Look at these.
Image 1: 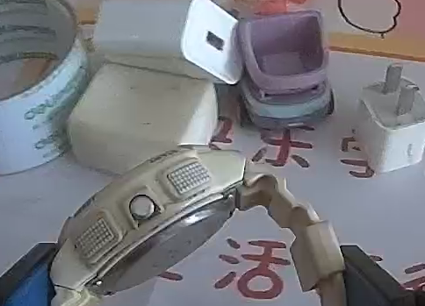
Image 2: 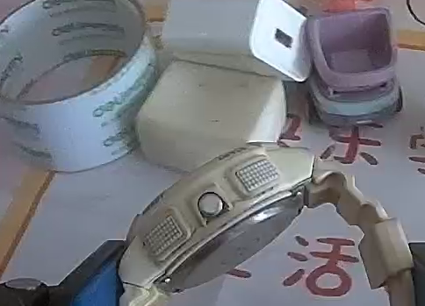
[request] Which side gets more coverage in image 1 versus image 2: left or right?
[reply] right
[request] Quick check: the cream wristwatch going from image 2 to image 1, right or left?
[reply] left
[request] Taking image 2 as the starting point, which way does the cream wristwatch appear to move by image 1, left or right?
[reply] left
